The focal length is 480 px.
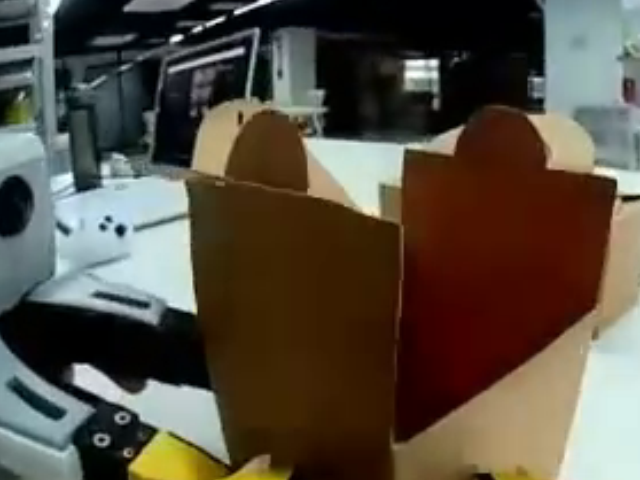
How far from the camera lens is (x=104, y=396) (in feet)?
0.849

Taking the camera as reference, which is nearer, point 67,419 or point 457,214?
point 67,419

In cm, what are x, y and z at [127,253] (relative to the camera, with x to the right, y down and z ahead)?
(-21.6, 1.5, 51.1)

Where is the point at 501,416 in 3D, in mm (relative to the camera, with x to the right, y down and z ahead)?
(43, 44, 107)

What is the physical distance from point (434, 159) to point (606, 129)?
321.5 centimetres

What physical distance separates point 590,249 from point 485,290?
1.68 inches

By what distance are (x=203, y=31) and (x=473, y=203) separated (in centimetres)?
597.1

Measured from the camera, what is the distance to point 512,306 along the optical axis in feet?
0.505

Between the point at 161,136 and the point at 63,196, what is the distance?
0.266m

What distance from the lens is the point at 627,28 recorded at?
302.4 centimetres

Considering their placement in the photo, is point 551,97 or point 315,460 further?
point 551,97

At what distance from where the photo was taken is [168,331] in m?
0.195

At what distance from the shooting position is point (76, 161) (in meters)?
0.998

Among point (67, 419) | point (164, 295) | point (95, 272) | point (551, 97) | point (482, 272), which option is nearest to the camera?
point (67, 419)

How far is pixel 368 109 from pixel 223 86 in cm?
462.4

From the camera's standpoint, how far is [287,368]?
10.9cm

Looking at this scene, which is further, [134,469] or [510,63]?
[510,63]

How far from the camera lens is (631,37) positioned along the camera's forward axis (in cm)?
300.8

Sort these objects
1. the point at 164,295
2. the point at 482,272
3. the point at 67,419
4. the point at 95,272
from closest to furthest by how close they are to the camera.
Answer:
1. the point at 67,419
2. the point at 482,272
3. the point at 164,295
4. the point at 95,272

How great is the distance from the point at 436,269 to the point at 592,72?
4.461m

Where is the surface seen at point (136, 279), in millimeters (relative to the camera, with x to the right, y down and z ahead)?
(-179, 37, 446)

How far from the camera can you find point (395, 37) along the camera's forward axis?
4805 mm

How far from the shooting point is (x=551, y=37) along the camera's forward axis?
3.847 meters
